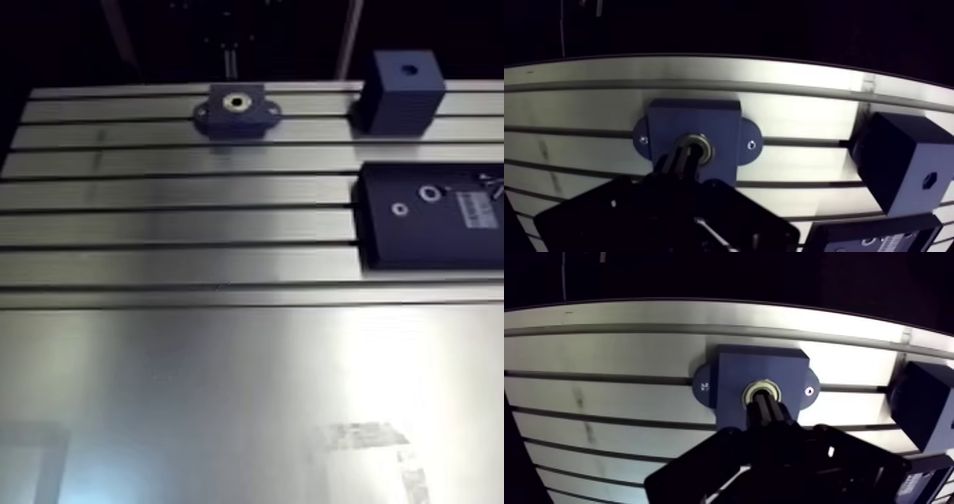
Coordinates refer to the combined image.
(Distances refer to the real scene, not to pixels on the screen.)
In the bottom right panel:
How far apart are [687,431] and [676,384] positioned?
2.13 inches

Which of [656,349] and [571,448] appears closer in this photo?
[656,349]

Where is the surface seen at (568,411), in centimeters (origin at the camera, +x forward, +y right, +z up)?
(25.2, -17.0, -3.4)

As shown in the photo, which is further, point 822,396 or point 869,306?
point 822,396

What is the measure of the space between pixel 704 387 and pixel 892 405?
0.21 m

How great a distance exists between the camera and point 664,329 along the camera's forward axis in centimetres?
22.2

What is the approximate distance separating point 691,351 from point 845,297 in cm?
15.0

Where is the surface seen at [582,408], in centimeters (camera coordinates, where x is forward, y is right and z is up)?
(25.0, -14.9, -3.0)

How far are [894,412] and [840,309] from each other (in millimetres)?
141

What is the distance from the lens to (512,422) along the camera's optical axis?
260mm

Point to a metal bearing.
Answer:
(763, 390)

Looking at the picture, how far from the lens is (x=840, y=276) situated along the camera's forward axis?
19.9 cm

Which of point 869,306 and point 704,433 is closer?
point 869,306

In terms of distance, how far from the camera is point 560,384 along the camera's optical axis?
9.40 inches

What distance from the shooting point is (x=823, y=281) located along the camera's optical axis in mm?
201

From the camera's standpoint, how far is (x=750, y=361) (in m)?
0.20

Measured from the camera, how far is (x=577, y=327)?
220 millimetres

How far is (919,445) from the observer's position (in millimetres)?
198
